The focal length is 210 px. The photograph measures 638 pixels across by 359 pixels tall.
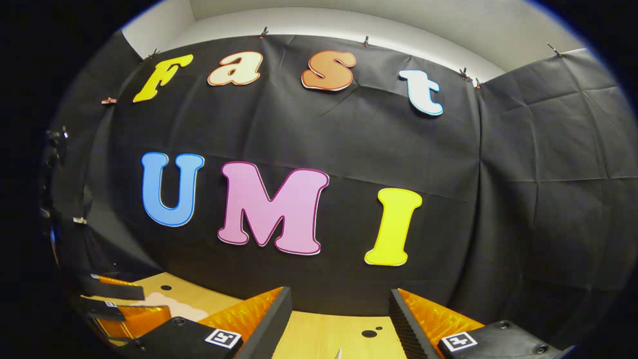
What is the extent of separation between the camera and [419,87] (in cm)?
73.1

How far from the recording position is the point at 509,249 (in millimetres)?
472

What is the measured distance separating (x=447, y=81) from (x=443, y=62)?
0.716ft

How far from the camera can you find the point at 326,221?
25.47 inches

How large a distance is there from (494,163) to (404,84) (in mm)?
534

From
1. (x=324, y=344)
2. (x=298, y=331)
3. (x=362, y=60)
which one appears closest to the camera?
(x=324, y=344)

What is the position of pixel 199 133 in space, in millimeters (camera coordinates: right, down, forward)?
(-449, -204, 662)

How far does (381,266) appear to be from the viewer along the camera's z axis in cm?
63.4

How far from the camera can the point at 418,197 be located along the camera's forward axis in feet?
2.171

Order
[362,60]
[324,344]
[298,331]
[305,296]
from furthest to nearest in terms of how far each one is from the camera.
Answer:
1. [362,60]
2. [305,296]
3. [298,331]
4. [324,344]

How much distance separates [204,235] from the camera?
639 millimetres

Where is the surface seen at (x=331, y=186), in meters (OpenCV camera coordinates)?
(0.041, 0.024, 0.661)

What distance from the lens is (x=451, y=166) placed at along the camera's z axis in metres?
0.686

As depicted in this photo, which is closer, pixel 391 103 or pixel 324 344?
pixel 324 344

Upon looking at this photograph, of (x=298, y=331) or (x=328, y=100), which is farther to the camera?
(x=328, y=100)

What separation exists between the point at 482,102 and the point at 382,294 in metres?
1.160

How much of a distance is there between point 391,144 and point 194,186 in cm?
71.8

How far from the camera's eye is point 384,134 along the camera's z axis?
695 mm

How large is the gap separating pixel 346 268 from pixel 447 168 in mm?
572

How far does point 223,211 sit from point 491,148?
3.632ft

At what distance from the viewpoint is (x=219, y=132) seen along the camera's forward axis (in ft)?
2.190

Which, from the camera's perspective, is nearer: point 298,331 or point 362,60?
point 298,331

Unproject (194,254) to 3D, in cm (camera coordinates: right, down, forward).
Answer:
(-49.9, 31.0, 64.9)
